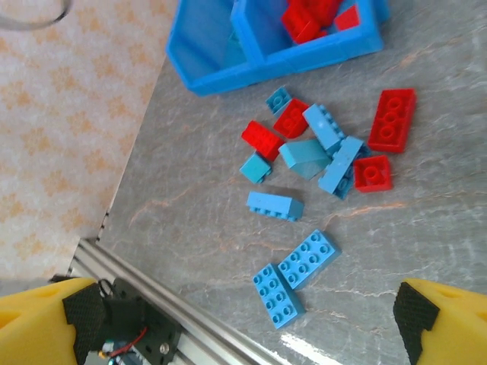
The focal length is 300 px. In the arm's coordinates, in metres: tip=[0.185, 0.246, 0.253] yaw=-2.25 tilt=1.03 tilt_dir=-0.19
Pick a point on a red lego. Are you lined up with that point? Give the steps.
Red lego: pixel (388, 137)
Going straight down, the gripper lands at: (414, 300)
Error right in the picture ≈ 0.013 m (measured in the arm's xy plane; from this camera angle, the point appears left of the landing spot)
Error up in the picture ≈ 0.153 m
Picture right, in the arm's axes = (cos(yaw), sin(yaw)) = (cos(-2.25), sin(-2.25)) = (-0.628, -0.778)
Picture up, in the arm's axes = (-sin(yaw), cos(yaw)) = (0.778, -0.628)
Move = error right * picture right + error up * picture up = 0.013 * (-0.628, -0.778) + 0.153 * (0.778, -0.628) = (0.111, -0.106) m
Target = tip + move = (0.185, 0.246) + (0.111, -0.106) = (0.296, 0.140) m
Distance to move = sqrt(0.111^2 + (-0.106)^2) = 0.153 m
Lined up (within 0.02 m)? 0.153 >= 0.02, so no
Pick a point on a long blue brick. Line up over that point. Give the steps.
Long blue brick: pixel (316, 251)
Going straight down, the gripper lands at: (414, 300)
Error right in the picture ≈ -0.080 m
Error up in the picture ≈ 0.050 m
Picture right, in the arm's axes = (cos(yaw), sin(yaw)) = (cos(-2.25), sin(-2.25)) = (-0.628, -0.778)
Picture up, in the arm's axes = (-sin(yaw), cos(yaw)) = (0.778, -0.628)
Move = error right * picture right + error up * picture up = -0.080 * (-0.628, -0.778) + 0.050 * (0.778, -0.628) = (0.089, 0.031) m
Target = tip + move = (0.185, 0.246) + (0.089, 0.031) = (0.274, 0.277) m
Distance to move = sqrt(0.089^2 + 0.031^2) = 0.094 m
Already lined up (within 0.02 m)? 0.094 >= 0.02, so no
